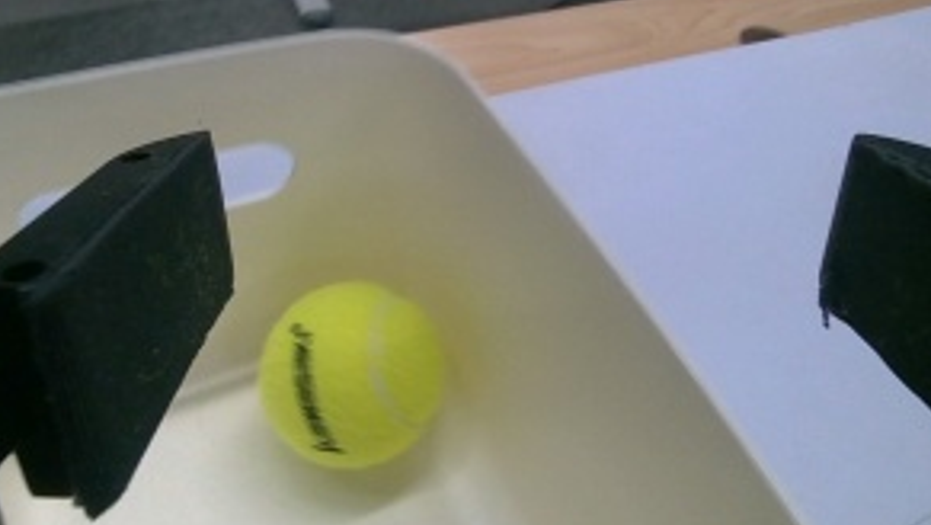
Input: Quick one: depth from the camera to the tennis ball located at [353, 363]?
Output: 23.7 cm
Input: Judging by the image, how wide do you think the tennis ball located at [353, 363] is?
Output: 6.4 cm
